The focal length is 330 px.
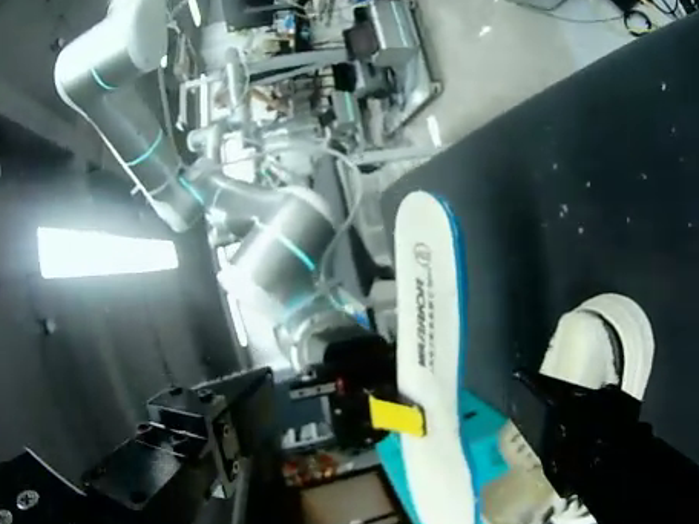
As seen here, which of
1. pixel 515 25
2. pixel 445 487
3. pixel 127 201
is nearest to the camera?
pixel 445 487

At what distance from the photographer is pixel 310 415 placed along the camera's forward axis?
1.859 m

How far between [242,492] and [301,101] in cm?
543.3

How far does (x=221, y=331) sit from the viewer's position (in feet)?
20.088

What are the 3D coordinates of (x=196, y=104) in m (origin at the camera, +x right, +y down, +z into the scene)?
(-2.983, -2.920, 5.125)

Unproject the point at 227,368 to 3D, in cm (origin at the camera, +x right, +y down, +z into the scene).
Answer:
(-259.6, 218.2, 617.9)

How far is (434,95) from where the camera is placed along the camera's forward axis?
1.716 metres

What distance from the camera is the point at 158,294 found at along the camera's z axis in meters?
4.553

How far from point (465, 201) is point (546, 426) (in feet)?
1.166

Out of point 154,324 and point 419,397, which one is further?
point 154,324

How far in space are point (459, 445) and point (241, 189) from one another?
46.2 cm

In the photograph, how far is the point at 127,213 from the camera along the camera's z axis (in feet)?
12.516

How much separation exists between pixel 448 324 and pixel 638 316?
158 millimetres

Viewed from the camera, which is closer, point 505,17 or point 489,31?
point 505,17

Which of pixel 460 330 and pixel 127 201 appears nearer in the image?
pixel 460 330

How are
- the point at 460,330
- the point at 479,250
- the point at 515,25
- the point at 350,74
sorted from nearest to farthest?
1. the point at 460,330
2. the point at 479,250
3. the point at 515,25
4. the point at 350,74

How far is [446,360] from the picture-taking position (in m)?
0.146

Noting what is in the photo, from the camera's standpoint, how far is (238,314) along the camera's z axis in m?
6.311

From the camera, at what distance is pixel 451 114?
5.332ft

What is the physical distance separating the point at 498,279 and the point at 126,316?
4.395m

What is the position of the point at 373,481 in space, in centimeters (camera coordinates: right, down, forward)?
(20.8, 285.1, 349.8)

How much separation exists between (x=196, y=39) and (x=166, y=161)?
7.131 metres

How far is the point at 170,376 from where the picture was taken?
13.810 feet
